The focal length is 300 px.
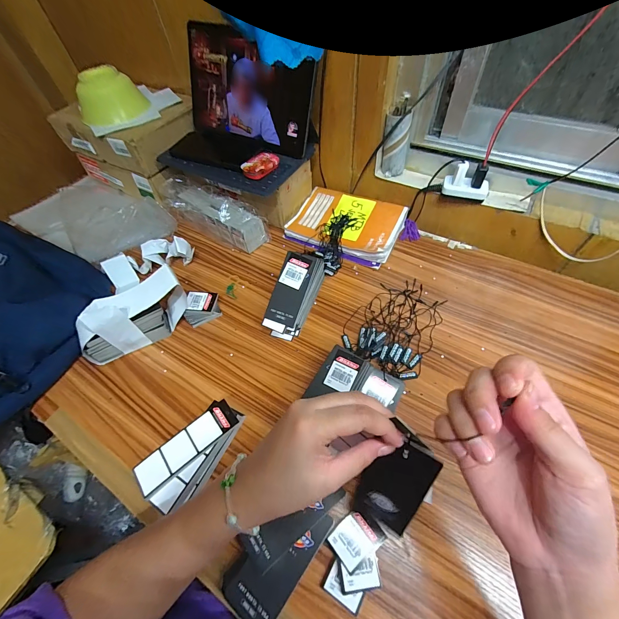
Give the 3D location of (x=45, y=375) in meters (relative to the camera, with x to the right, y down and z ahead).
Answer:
(-0.378, 0.094, 0.424)

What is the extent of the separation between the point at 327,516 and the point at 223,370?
0.232m

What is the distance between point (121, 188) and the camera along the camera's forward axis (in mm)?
692

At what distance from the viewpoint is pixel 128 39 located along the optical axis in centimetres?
65.2

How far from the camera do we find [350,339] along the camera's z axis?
448 millimetres

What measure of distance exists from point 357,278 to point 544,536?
402mm

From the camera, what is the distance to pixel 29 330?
405mm

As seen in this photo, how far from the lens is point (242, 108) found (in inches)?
21.62

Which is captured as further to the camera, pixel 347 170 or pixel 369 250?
pixel 347 170

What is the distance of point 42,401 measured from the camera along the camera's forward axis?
42.5 centimetres

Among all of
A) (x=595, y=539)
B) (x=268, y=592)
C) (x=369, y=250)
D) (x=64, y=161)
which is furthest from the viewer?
(x=64, y=161)

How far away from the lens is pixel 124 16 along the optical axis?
61.1 cm

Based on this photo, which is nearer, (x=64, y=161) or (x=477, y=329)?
(x=477, y=329)

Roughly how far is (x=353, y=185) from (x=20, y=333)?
1.958ft

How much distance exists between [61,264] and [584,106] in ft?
2.814

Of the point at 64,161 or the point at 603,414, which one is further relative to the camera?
the point at 64,161

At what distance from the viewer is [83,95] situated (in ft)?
1.893

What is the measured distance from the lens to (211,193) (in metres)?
0.564

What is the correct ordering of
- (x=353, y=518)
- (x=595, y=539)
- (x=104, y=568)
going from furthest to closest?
(x=353, y=518) > (x=104, y=568) > (x=595, y=539)

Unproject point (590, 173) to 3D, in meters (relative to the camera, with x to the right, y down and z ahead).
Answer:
(0.435, -0.211, 0.459)

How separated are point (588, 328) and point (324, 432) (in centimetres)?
47.1

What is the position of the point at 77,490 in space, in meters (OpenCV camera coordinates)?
(-0.352, 0.274, 0.450)

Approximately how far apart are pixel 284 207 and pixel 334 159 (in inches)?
5.73
